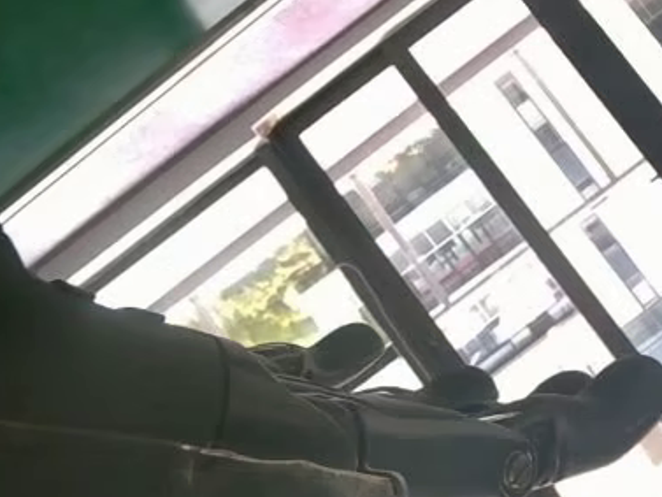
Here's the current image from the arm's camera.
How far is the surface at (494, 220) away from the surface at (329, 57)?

1.9 feet

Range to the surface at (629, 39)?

5.9 feet

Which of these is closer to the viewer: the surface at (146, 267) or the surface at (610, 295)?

the surface at (610, 295)

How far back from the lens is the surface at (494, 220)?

6.0 feet

